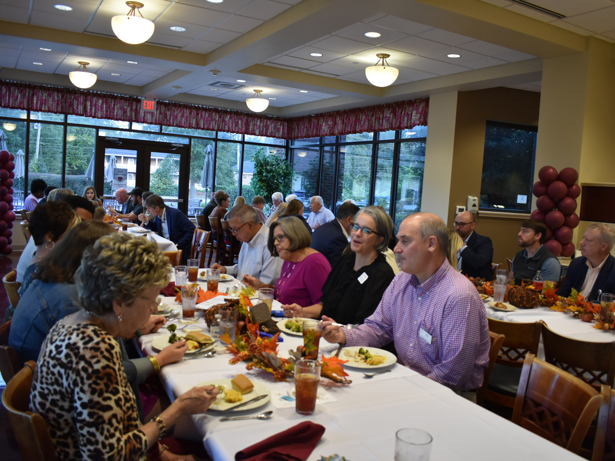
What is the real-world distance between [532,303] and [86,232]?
3.02 metres

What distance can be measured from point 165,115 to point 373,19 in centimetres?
678

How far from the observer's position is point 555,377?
69.6 inches

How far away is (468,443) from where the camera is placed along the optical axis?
55.8 inches

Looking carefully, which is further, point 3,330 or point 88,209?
point 88,209

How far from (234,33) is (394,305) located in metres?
4.98

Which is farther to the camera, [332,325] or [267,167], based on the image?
[267,167]

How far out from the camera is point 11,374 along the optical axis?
1815 mm

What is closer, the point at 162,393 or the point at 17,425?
the point at 17,425

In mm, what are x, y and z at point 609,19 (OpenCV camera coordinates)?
(3106, -2173, 5008)

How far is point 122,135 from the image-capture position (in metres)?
10.7

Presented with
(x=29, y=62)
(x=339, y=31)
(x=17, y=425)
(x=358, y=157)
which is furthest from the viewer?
(x=358, y=157)

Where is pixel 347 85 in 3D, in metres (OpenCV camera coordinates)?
(0.70, -2.52, 8.48)

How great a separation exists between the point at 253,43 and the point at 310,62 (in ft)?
4.99

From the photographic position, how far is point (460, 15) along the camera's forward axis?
183 inches

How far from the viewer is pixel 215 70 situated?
7.63 metres

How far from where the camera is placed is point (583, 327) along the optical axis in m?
3.09

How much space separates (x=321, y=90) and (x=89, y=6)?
4111mm

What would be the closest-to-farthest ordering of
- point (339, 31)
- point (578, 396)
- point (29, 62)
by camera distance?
point (578, 396) < point (339, 31) < point (29, 62)

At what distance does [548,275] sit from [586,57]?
280 cm

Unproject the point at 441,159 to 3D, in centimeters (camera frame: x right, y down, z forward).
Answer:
(223, -118, 812)

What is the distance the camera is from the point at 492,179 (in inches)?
331

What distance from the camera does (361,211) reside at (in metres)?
2.98
